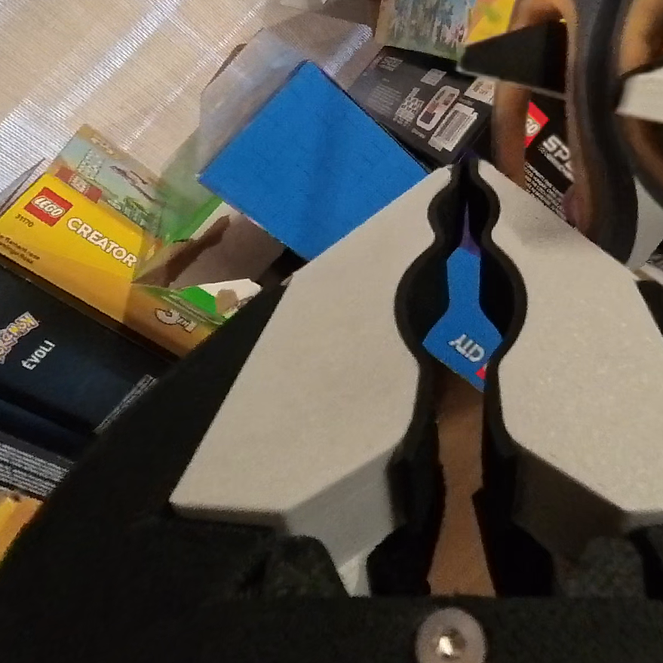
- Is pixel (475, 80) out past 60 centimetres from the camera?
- No
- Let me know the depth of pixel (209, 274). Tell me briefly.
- About 40.7 centimetres from the camera.
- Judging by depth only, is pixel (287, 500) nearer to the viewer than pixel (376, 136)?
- Yes
